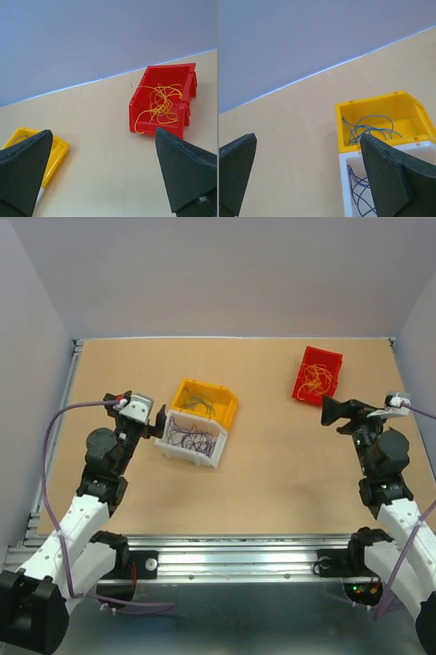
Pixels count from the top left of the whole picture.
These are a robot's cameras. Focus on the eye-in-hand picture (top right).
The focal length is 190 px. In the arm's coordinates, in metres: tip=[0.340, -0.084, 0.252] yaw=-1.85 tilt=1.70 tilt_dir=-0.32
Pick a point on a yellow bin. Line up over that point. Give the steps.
Yellow bin: pixel (373, 99)
Where the gripper would land: (343, 212)
Gap right in the image ≈ 0.085 m
Gap up in the image ≈ 0.201 m
Image right, in the arm's axes = (cos(yaw), sin(yaw)) = (cos(-1.85), sin(-1.85)) = (-0.276, -0.961)
Image up, in the arm's axes = (-sin(yaw), cos(yaw)) = (0.961, -0.276)
Move = gap right * image right + gap up * image up = 0.085 * (-0.276, -0.961) + 0.201 * (0.961, -0.276) = (0.170, -0.137) m
Goal = tip + move = (0.340, -0.084) + (0.170, -0.137) = (0.510, -0.221) m
Distance to move = sqrt(0.170^2 + (-0.137)^2) = 0.218 m
Already lined up (within 0.02 m)? 0.218 >= 0.02, so no
